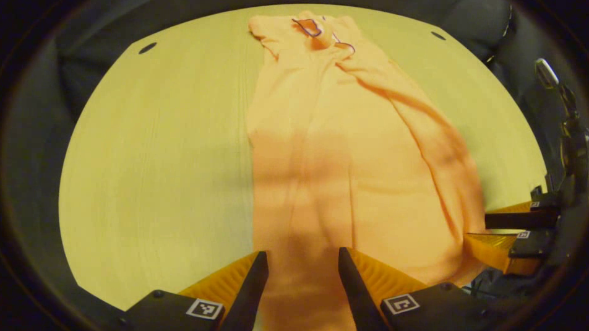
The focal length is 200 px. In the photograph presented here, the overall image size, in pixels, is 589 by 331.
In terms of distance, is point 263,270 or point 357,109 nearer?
point 263,270

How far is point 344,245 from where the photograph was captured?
0.530 ft

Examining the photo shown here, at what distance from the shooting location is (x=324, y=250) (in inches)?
6.30

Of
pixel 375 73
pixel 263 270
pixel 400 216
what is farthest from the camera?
pixel 375 73

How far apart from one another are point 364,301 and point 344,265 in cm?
4.9

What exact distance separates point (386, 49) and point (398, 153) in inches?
11.16

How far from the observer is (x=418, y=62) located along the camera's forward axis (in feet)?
0.966

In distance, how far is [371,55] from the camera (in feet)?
0.917

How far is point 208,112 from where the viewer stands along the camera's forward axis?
0.722ft

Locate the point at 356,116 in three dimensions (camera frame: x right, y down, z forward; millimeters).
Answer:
(73, -66, 218)

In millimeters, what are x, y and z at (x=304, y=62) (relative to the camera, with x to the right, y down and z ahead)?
(14, -173, 257)

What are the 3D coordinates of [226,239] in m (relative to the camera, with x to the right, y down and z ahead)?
(-0.061, 0.076, 0.160)

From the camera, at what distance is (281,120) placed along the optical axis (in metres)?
0.210

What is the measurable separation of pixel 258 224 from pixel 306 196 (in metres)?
0.053

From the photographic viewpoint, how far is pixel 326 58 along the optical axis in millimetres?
262

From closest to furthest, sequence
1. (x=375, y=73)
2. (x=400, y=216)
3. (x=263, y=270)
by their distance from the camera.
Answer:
(x=263, y=270) → (x=400, y=216) → (x=375, y=73)

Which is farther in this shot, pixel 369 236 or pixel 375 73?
pixel 375 73

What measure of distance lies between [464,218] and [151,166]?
1.230 feet

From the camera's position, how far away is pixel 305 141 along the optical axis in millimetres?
202

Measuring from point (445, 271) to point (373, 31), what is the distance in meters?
0.546

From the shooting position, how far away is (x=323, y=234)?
166 mm

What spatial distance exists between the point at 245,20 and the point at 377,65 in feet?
1.213

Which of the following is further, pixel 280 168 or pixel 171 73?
pixel 171 73
